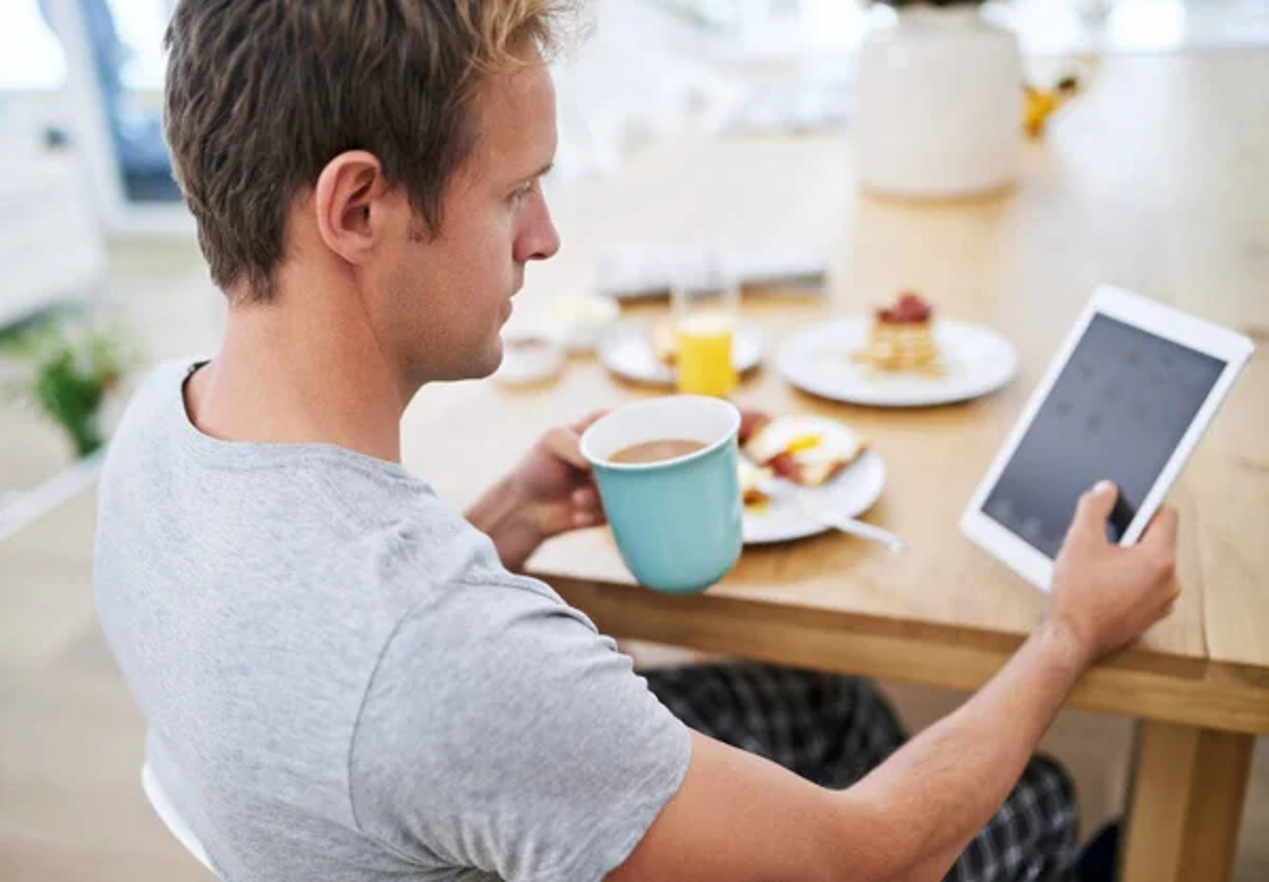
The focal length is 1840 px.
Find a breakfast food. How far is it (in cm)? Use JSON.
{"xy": [802, 447], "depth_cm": 131.4}
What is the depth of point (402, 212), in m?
0.998
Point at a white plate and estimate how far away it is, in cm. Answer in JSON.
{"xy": [870, 388], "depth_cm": 143.7}
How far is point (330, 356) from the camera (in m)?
1.023
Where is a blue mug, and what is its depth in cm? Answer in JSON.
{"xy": [671, 491], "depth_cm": 112.3}
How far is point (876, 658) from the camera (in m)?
1.167
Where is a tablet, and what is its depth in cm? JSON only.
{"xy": [1105, 428], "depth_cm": 117.9}
